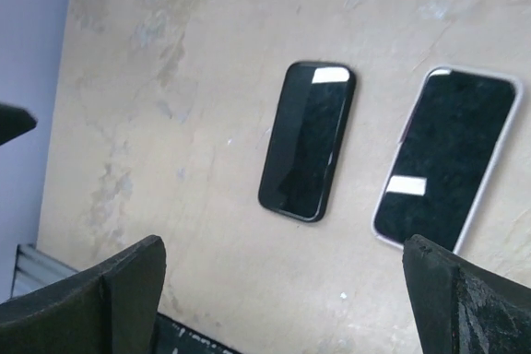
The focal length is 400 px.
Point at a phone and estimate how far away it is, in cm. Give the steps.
Pixel: (320, 83)
Opposite edges: (287, 215), (324, 63)
Size in the image = √((324 − 287)² + (215 − 63)²) = 156 px
Actual size ≈ 15.0 cm
Distance from the camera = focal length × actual size ÷ size in the image = 400 × 15.0 ÷ 156 = 38.5 cm
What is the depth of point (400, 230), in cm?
33.1
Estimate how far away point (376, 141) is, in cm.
35.6
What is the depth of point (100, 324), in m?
0.10
